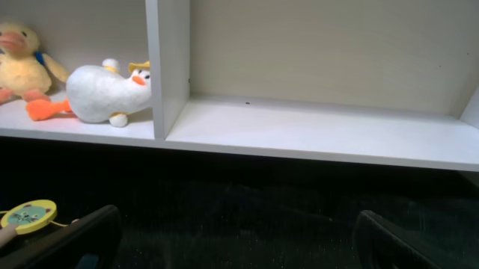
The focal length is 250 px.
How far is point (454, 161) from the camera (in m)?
0.354
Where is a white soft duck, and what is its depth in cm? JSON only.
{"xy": [107, 96], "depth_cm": 34.8}
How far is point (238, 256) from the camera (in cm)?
30.3
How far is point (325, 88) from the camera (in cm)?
50.8
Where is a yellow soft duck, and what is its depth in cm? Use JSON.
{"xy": [25, 81], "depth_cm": 41.4}
